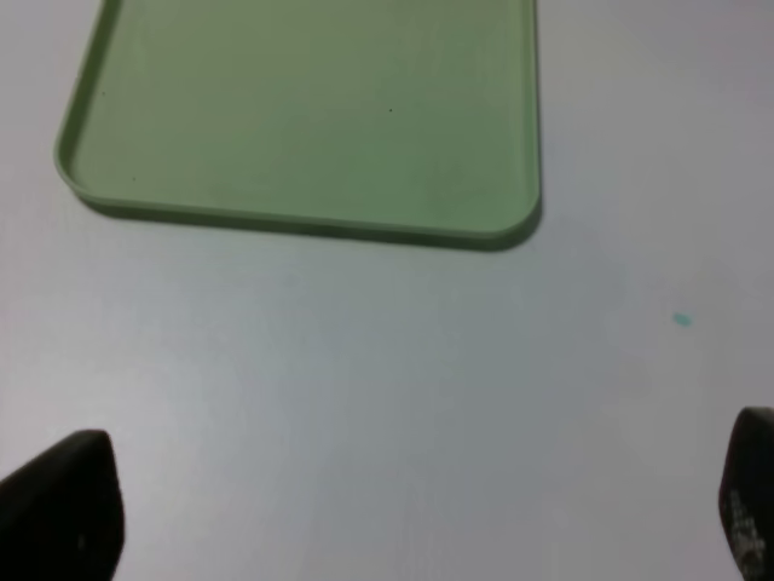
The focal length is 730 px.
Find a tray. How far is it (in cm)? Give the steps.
Location: (316, 109)
Opposite edges: (64, 125), (538, 125)
Apparent size = 538 - 64 = 474 px
True size ≈ 27.5 cm
Distance = focal length × true size / apparent size = 730 × 27.5 / 474 = 42.4 cm
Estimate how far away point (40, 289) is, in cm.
37.9
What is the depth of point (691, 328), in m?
0.40
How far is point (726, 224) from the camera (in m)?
0.43
